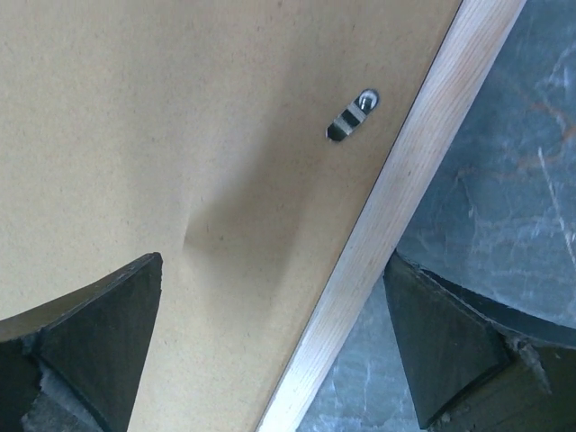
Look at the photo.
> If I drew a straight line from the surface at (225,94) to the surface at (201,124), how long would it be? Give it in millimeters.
It comes to 15 mm.
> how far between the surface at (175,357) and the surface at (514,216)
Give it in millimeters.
That's roughly 163 mm.
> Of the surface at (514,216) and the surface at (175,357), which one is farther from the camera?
The surface at (175,357) is the farther one.
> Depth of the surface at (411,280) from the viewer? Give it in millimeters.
Depth: 119 mm.
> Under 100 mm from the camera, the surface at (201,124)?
no
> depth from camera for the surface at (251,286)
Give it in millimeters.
Around 172 mm.
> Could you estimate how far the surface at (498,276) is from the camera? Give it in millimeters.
It's 157 mm away.
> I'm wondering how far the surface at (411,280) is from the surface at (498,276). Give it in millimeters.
Approximately 60 mm.
